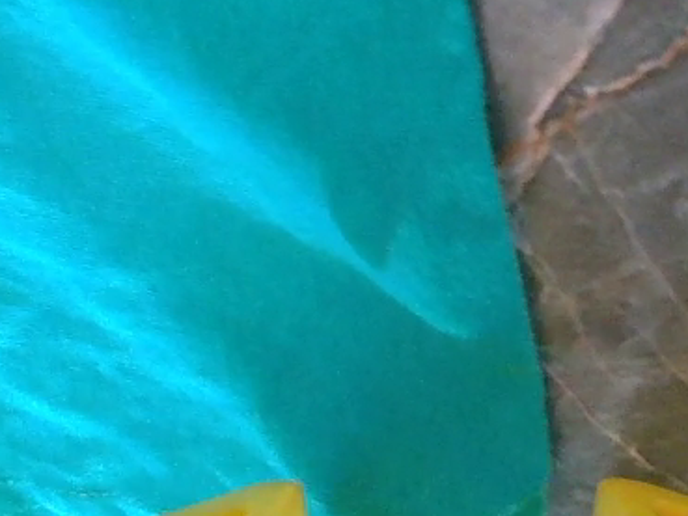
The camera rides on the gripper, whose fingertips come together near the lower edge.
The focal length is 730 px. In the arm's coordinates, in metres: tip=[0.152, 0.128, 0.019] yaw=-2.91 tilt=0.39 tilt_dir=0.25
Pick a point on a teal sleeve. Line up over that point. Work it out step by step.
Teal sleeve: pixel (122, 168)
Going straight down, the gripper lands at: (459, 491)
Error right in the picture ≈ -0.046 m
Error up in the picture ≈ 0.040 m
Picture right, in the arm's axes = (cos(yaw), sin(yaw)) = (cos(-2.91), sin(-2.91)) = (-0.973, -0.230)
Picture up, in the arm's axes = (-sin(yaw), cos(yaw)) = (0.230, -0.973)
Move = error right × picture right + error up × picture up = -0.046 × (-0.973, -0.230) + 0.040 × (0.230, -0.973) = (0.054, -0.028) m
New position = tip + move = (0.152, 0.128) + (0.054, -0.028) = (0.206, 0.100) m
Length of the move = √(0.054² + (-0.028)²) = 0.061 m
Lined up already (within 0.02 m)? 0.061 ≥ 0.02, so no
